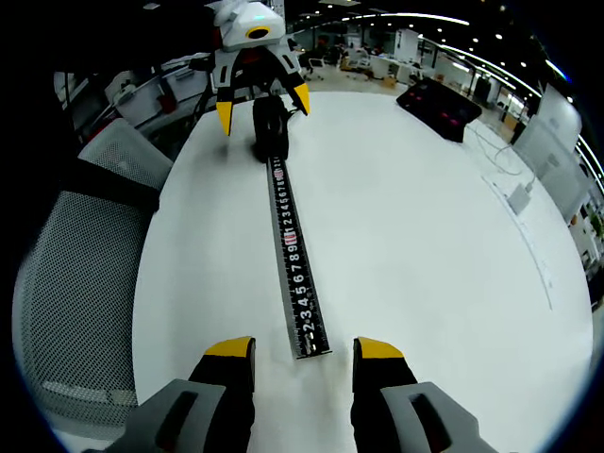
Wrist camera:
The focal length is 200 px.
<question>Estimate depth: the blade at [294, 274]. (Unit: centimetres)</question>
<answer>16.8</answer>
<question>Would the blade at [294, 274] go between two walls 6.8 centimeters apart?</question>
<answer>yes</answer>
